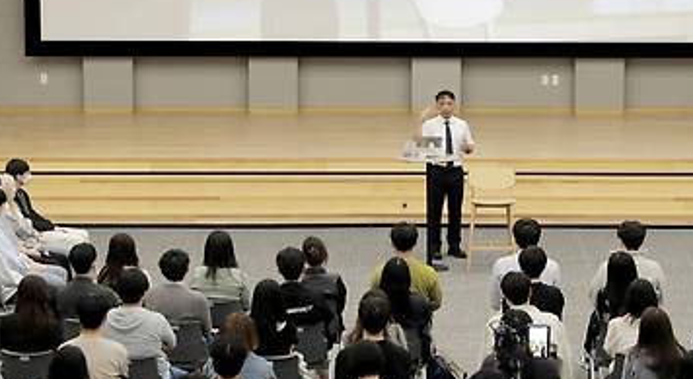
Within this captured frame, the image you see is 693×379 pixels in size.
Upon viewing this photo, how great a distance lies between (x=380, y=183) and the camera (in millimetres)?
16162

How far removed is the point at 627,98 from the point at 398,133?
122 inches

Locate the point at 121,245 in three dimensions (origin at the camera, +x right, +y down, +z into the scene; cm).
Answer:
(-118, 30, 996)

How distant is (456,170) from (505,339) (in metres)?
5.53

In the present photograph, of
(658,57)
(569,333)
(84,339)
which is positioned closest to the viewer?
(84,339)

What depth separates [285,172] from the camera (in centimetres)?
1625

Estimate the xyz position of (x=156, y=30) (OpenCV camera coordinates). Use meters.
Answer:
(-2.00, -1.68, 19.89)

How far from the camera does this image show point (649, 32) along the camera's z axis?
1966cm

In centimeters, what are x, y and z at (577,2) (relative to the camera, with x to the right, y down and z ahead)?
(243, -197, 1966)

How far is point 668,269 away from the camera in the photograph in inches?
558

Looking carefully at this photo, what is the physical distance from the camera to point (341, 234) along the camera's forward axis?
50.9ft

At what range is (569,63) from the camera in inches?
784

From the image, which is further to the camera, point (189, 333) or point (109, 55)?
point (109, 55)

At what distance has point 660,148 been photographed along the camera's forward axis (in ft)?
55.8

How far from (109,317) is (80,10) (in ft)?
36.8

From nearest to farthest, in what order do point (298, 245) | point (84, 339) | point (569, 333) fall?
point (84, 339)
point (569, 333)
point (298, 245)

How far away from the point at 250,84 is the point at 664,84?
174 inches

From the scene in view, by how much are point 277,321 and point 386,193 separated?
701 centimetres

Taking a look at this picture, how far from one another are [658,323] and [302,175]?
8069mm

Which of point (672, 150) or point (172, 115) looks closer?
point (672, 150)

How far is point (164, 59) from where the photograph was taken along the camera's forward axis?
20.1 m

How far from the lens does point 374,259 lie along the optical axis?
14491mm
